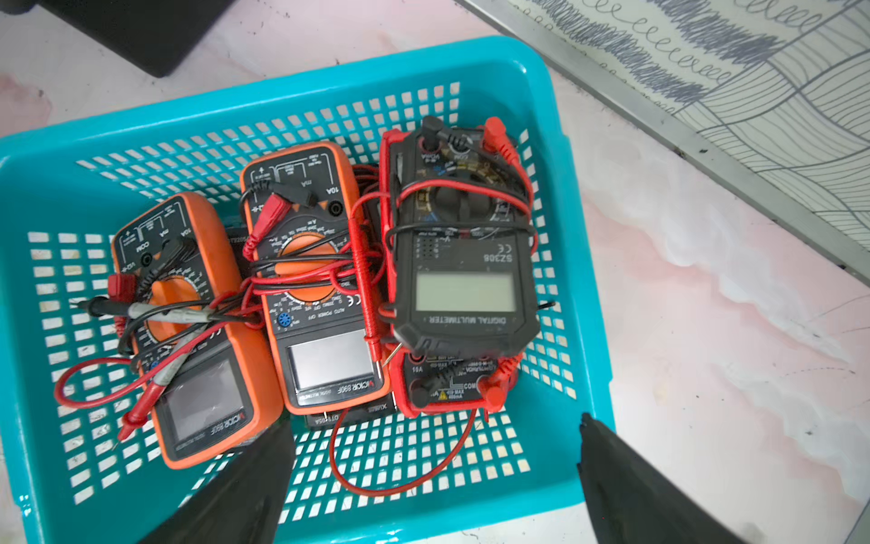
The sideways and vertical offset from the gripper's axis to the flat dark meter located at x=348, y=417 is 7.0cm left and 12.9cm down.
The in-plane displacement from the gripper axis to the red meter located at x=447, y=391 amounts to 0.9cm right and 5.7cm down.
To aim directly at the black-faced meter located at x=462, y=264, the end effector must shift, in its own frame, up.
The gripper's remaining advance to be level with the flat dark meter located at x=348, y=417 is 11.0cm.
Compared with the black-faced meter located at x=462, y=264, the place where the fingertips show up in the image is lower.
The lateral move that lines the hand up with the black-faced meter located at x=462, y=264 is 1.4cm right.
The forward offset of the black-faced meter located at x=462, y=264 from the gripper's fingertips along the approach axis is 6.7cm.
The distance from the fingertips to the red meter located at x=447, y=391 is 9.1cm.
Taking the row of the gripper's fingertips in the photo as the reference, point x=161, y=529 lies below it.
